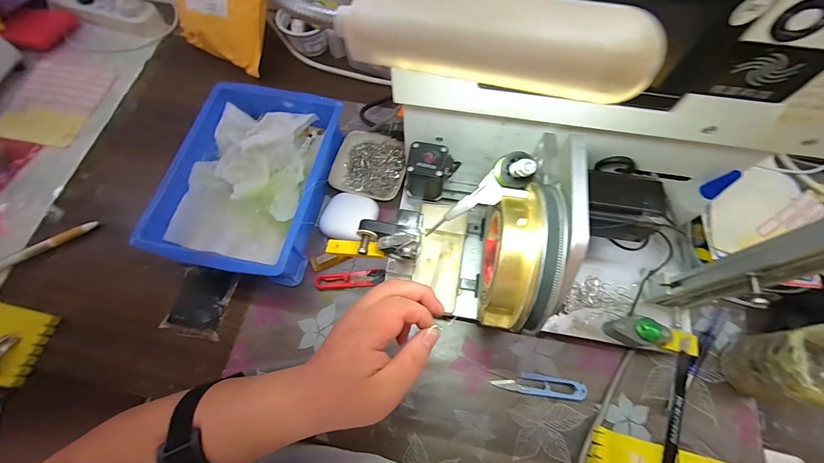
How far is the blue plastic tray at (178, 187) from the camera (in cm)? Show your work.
Endpoints: (264, 87), (213, 269)
True size ≈ 24.8 cm
Size in the image = √((264 - 213)² + (269 - 87)²) = 189 px
Focal length ≈ 350 px
Depth = focal length · true size / size in the image = 350 · 24.8 / 189 = 45.9 cm
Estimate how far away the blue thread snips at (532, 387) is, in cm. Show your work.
Endpoints: (490, 380), (587, 394)
True size ≈ 10.8 cm
Size in the image = √((587 - 490)² + (394 - 380)²) = 98 px
Depth = focal length · true size / size in the image = 350 · 10.8 / 98 = 38.6 cm
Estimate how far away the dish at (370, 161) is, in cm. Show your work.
Endpoints: (335, 157), (404, 174)
True size ≈ 10.0 cm
Size in the image = √((404 - 335)² + (174 - 157)²) = 71 px
Depth = focal length · true size / size in the image = 350 · 10.0 / 71 = 49.3 cm
